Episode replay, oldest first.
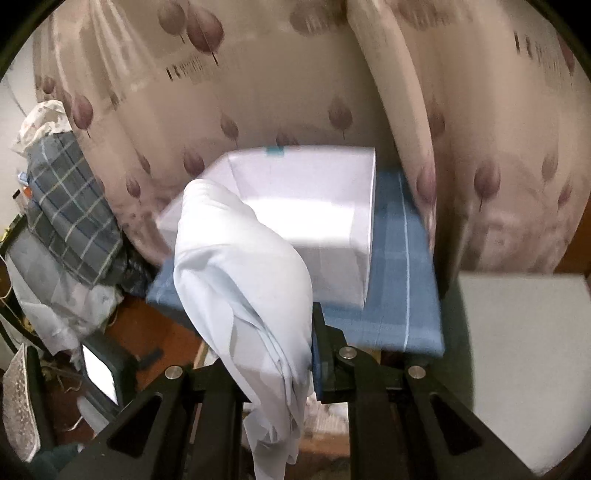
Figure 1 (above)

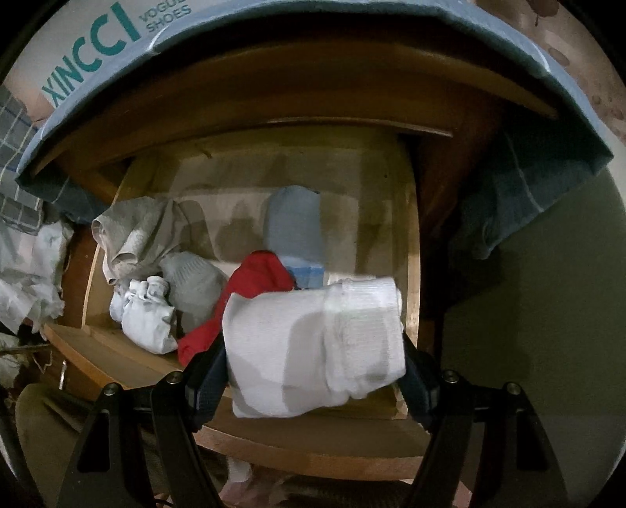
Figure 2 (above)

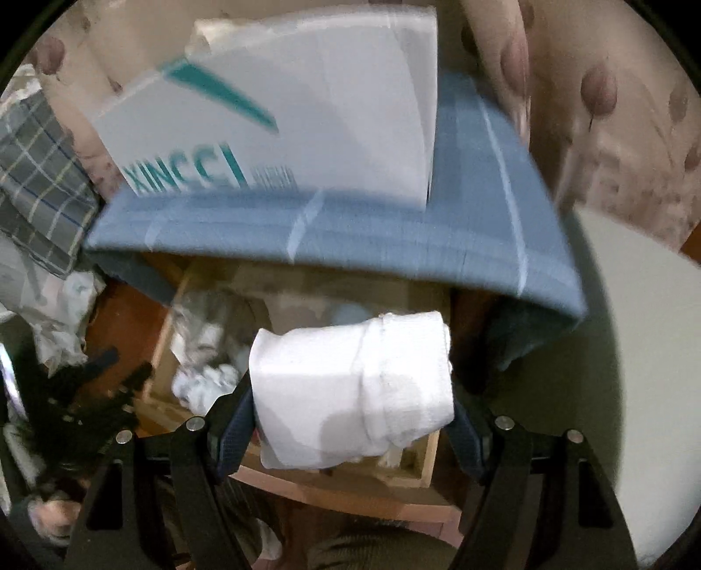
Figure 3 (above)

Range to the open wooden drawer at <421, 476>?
214 millimetres
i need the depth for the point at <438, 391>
89 millimetres
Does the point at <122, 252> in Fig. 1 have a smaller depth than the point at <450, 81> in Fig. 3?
no
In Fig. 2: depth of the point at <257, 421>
123 millimetres
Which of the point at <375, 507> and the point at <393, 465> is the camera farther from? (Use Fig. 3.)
the point at <393, 465>
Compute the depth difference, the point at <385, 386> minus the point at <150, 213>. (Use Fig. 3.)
-89 millimetres
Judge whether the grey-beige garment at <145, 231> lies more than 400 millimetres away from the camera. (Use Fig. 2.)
no
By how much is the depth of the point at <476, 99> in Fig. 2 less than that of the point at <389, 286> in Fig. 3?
303 millimetres
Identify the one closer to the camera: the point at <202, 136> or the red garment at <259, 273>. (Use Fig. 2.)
the point at <202, 136>
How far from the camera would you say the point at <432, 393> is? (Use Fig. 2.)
66 millimetres
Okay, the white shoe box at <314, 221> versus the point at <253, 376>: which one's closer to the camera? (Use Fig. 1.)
the point at <253, 376>
